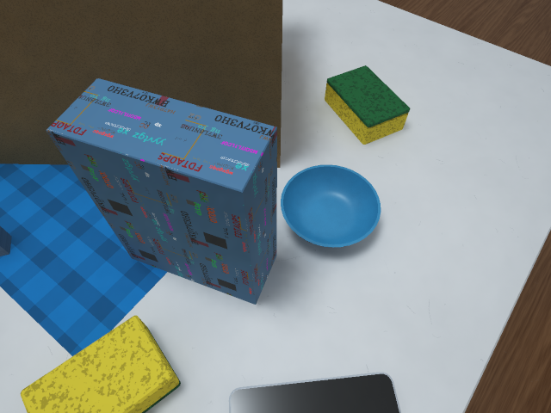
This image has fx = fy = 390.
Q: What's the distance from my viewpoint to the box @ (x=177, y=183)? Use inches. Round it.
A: 10
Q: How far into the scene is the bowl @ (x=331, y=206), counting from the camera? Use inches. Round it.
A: 18
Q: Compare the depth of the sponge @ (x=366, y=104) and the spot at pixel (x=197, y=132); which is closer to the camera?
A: spot at pixel (x=197, y=132)
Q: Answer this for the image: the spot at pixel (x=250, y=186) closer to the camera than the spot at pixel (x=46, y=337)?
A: yes
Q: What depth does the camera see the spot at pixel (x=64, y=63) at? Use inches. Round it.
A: 15
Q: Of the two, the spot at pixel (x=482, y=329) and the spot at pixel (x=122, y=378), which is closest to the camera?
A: spot at pixel (x=122, y=378)
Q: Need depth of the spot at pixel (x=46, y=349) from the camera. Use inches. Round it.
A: 15
